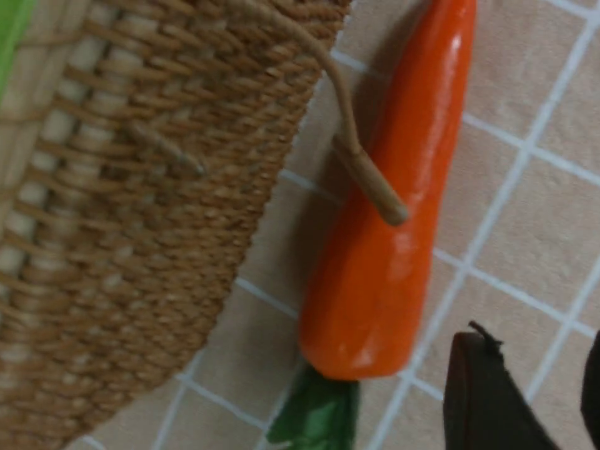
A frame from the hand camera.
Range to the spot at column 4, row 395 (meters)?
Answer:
0.131 meters
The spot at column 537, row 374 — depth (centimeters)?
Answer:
20.1 centimeters
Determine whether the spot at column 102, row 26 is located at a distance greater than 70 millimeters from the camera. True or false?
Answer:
true
